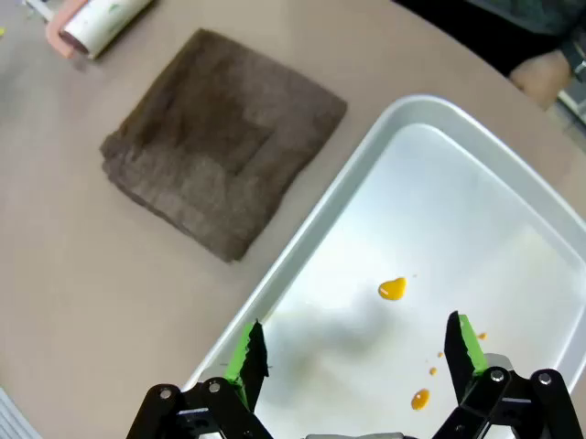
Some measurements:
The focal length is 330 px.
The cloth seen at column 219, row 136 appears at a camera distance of 0.25 metres.
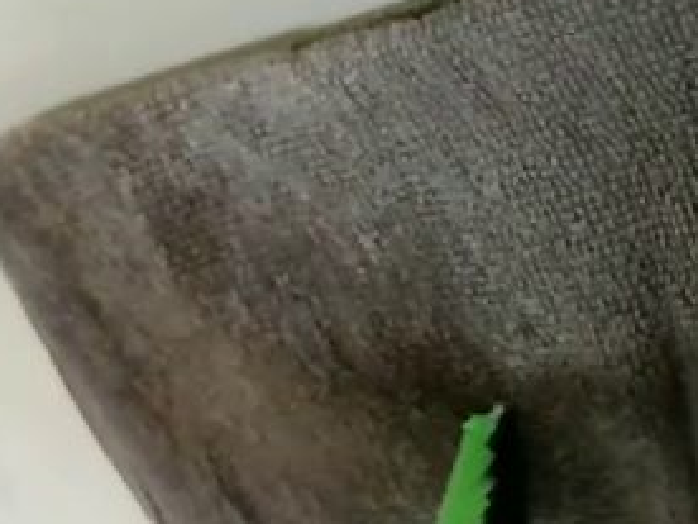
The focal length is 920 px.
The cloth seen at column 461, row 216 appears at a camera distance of 0.14 metres.
